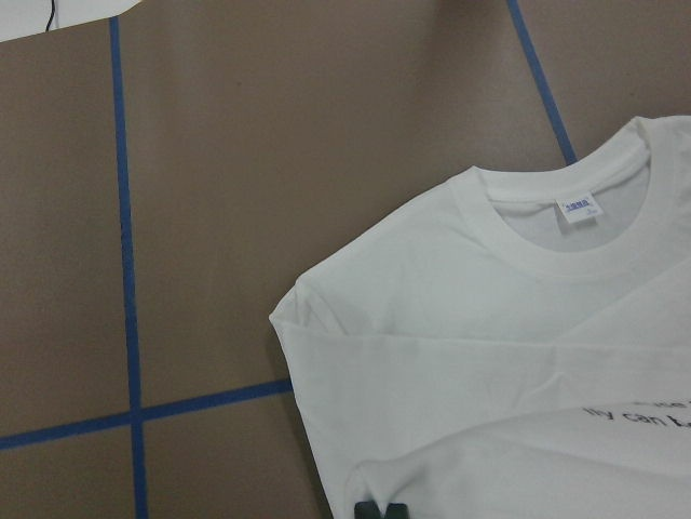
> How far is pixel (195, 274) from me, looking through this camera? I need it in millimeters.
~431 mm
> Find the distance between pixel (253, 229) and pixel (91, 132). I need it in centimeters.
~19.5 cm
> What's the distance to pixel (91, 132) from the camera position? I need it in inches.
~19.0 in
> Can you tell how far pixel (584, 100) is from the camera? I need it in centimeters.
~45.2 cm
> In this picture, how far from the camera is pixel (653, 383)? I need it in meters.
~0.368 m
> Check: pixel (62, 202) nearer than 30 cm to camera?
No
